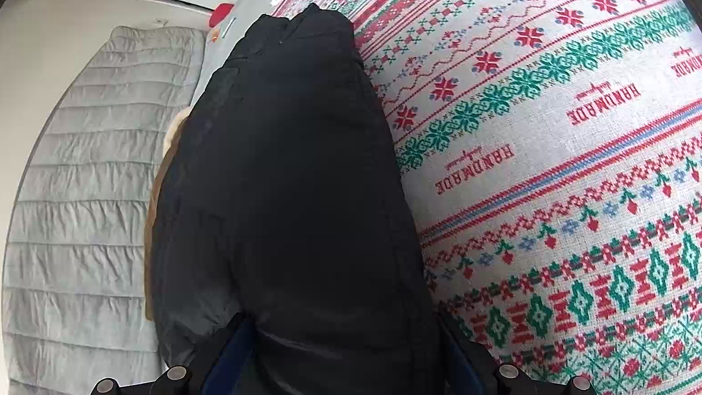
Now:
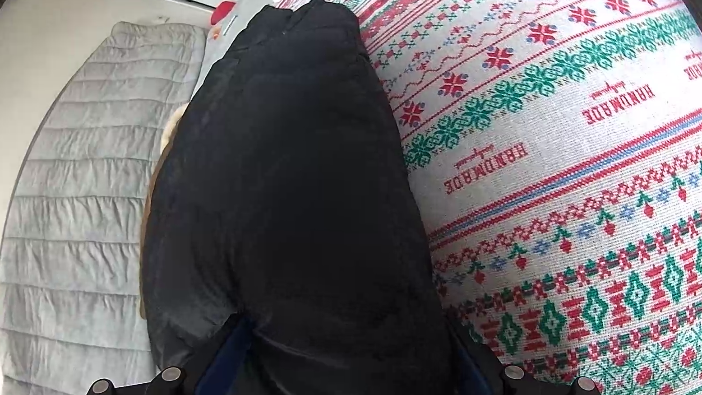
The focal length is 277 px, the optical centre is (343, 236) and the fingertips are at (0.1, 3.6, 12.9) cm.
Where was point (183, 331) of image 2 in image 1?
[188, 331]
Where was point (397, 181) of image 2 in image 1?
[391, 185]
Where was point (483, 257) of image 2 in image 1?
[471, 253]
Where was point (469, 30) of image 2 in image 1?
[459, 34]
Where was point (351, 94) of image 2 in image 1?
[346, 100]
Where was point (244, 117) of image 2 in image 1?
[244, 124]
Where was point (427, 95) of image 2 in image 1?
[419, 99]
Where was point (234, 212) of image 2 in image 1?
[231, 217]
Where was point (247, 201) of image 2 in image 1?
[242, 206]
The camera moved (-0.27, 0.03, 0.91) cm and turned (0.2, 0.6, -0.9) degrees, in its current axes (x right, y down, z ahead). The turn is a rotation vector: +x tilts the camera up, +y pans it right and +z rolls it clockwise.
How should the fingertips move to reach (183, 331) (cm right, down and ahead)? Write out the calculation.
Same point in image 1: (188, 331)
Lens distortion: too large to triangulate
Depth ≈ 13.1 cm
Right of the camera ≈ -9.0 cm
Down from the camera ≈ 5.4 cm
Offset = (right, down, depth) - fingertips = (-9.0, 5.4, 13.1) - (0.1, 3.6, 12.9) = (-9.1, 1.8, 0.2) cm
Between the fingers? no
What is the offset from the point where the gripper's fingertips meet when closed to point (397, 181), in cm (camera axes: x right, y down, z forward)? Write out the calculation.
Same point in image 1: (391, 185)
Lens distortion: small
With the camera's turn undone = (391, 185) rotated by (-0.2, -0.6, 0.9) degrees = (389, 187)
Parallax in x = 389 - 397 = -8 px, too small to triangulate
Depth ≈ 11.1 cm
Right of the camera = (x - centre x) * depth / focal length = (397 - 343) * 11.1 / 277 = 2.2 cm
Down from the camera = (y - centre y) * depth / focal length = (181 - 236) * 11.1 / 277 = -2.2 cm
Offset = (right, down, depth) - fingertips = (2.2, -2.2, 11.1) - (0.1, 3.6, 12.9) = (2.1, -5.8, -1.8) cm
Between the fingers? no
